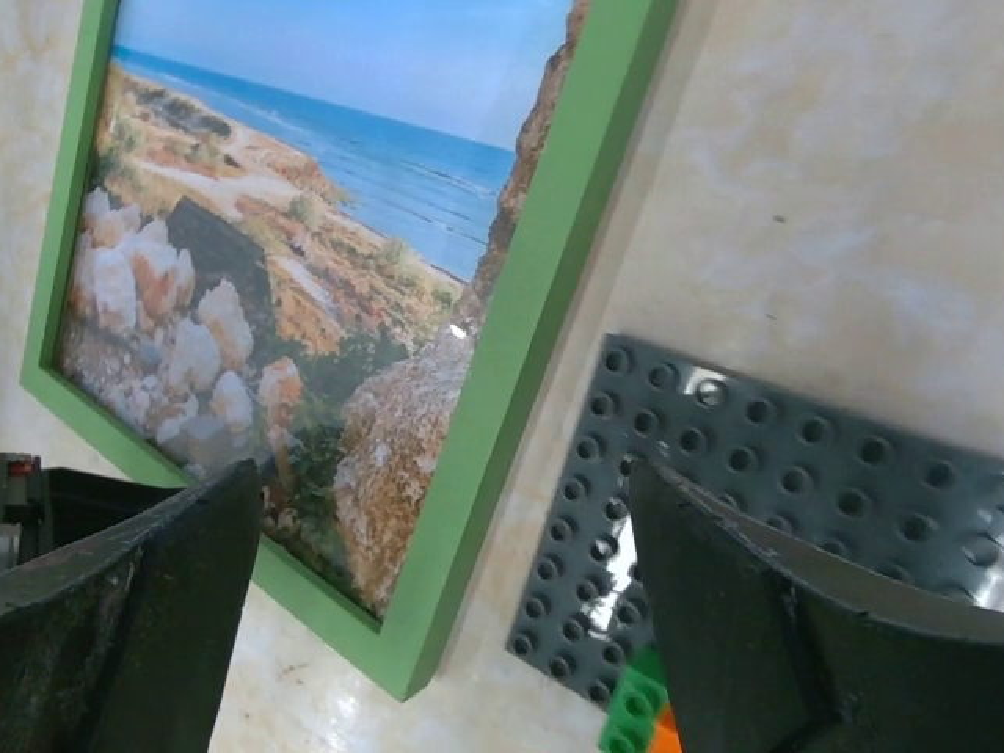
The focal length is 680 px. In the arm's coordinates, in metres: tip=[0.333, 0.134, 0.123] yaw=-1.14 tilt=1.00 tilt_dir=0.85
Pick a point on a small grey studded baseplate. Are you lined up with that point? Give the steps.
Small grey studded baseplate: pixel (913, 505)
Spot straight below the gripper: (614, 442)
Offset right in the image ≈ 0.089 m
Offset up in the image ≈ -0.014 m
Image right, in the arm's axes = (cos(yaw), sin(yaw)) = (cos(-1.14), sin(-1.14)) = (0.418, -0.909)
Image up, in the arm's axes = (-sin(yaw), cos(yaw)) = (0.909, 0.418)
Move = offset right * image right + offset up * image up = 0.089 * (0.418, -0.909) + (-0.014) * (0.909, 0.418) = (0.024, -0.087) m
Goal = tip + move = (0.333, 0.134) + (0.024, -0.087) = (0.357, 0.047) m
Distance to move = sqrt(0.024^2 + (-0.087)^2) = 0.090 m
Lined up (within 0.02 m)? 0.090 >= 0.02, so no
